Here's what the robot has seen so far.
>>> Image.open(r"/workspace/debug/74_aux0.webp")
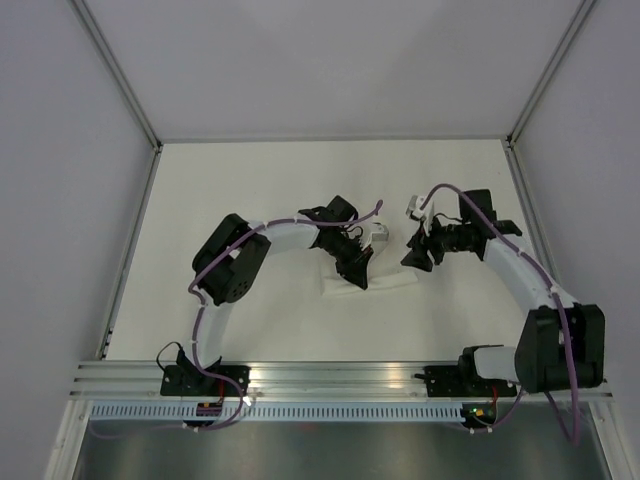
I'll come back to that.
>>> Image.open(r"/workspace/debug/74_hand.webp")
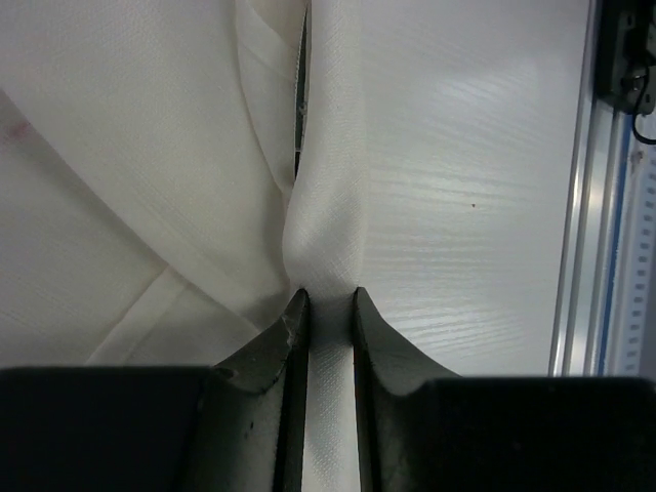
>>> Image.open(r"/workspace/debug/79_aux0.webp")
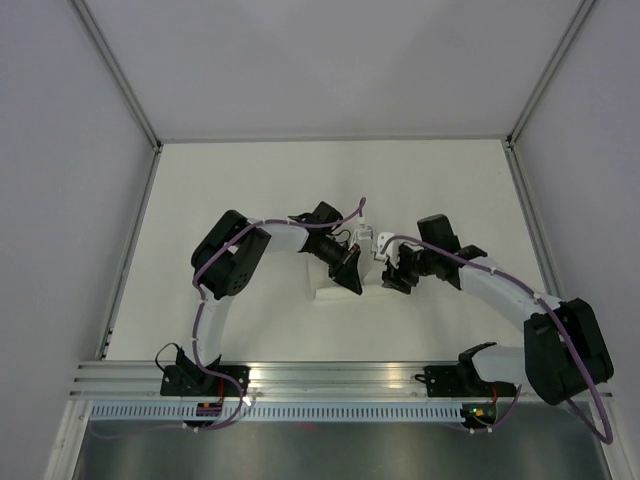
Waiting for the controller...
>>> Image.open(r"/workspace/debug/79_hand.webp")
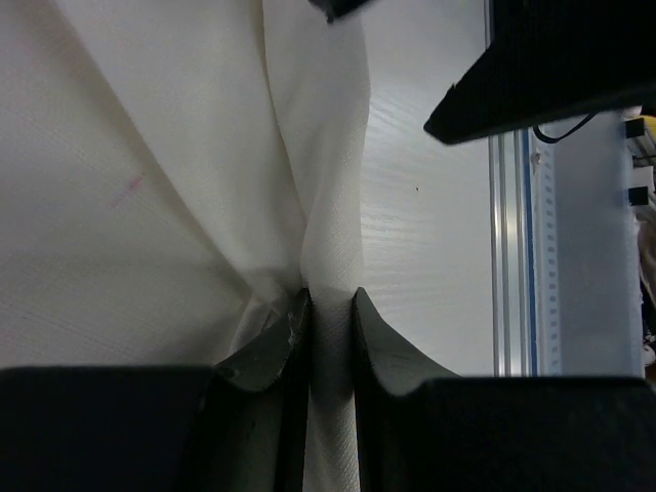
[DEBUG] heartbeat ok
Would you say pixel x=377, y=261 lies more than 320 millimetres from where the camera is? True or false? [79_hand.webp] false
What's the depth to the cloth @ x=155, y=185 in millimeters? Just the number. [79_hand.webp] 117
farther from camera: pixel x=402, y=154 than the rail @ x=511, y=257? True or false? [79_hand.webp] false
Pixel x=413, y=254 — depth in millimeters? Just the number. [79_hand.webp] 210
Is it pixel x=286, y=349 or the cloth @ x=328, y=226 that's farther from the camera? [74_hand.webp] cloth @ x=328, y=226
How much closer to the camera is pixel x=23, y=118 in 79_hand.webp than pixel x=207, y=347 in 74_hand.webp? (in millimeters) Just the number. 43
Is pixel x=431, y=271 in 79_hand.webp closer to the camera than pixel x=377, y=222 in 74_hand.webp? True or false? false
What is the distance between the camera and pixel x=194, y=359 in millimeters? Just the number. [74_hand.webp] 136
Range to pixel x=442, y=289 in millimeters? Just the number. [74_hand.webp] 200
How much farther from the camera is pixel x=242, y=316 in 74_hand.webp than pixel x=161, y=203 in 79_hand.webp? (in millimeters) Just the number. 26
